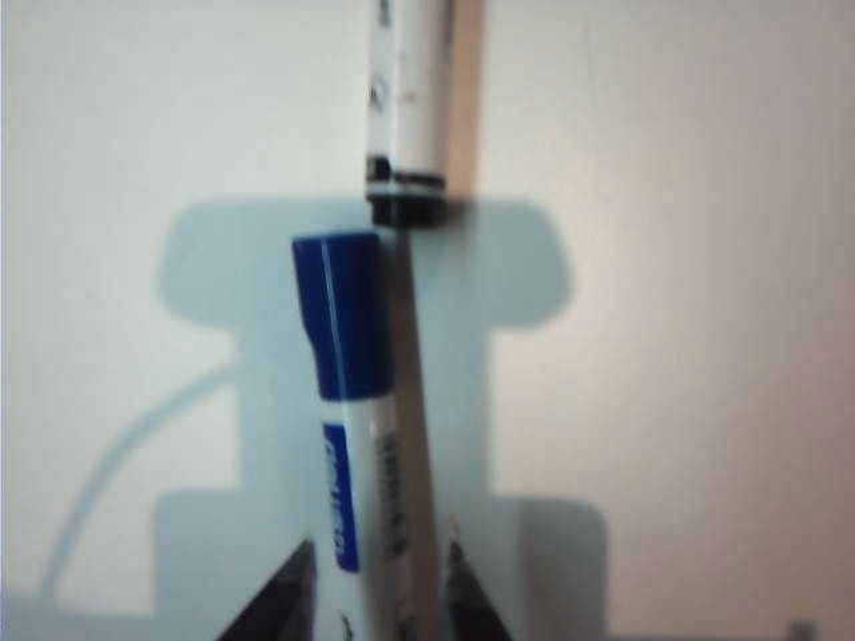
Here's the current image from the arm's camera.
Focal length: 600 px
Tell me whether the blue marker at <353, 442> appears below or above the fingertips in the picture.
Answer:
Above.
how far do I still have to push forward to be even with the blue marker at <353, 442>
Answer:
2.5 centimetres.
